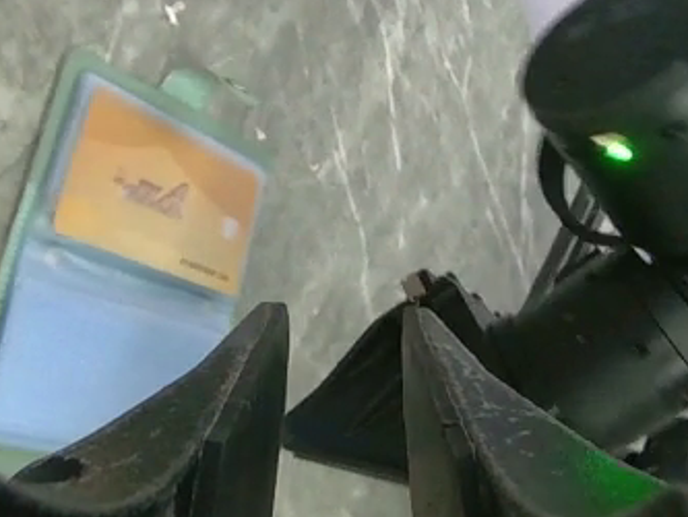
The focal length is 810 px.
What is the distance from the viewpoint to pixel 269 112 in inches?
15.01

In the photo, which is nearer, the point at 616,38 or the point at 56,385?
the point at 616,38

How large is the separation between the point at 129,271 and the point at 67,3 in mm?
107

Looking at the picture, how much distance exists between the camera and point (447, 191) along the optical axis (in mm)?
476

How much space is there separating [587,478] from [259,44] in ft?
1.096

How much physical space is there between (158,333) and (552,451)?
0.262 metres

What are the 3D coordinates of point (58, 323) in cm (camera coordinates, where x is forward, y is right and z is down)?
(29.5, -10.4, 2.3)

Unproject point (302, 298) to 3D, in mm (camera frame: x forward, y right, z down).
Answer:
(387, -20, 19)

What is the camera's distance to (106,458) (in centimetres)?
8.2

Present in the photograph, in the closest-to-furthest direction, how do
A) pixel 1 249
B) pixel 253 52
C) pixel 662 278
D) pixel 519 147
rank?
pixel 662 278 → pixel 1 249 → pixel 253 52 → pixel 519 147

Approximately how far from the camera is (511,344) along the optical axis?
26.4cm

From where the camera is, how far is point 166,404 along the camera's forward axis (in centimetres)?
10.1

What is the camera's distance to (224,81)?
1.190 ft

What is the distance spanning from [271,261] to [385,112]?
120 mm

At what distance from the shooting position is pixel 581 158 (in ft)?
0.698

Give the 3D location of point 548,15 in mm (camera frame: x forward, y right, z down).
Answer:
(573, 147, -175)

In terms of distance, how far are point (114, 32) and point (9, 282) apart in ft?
0.361

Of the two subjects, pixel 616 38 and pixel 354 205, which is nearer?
pixel 616 38

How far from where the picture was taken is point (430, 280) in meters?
0.274

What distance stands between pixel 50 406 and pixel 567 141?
0.201 metres

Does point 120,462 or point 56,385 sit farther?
point 56,385

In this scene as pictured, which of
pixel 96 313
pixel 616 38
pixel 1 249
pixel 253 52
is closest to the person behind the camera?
pixel 616 38

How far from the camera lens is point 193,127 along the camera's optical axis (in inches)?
13.54
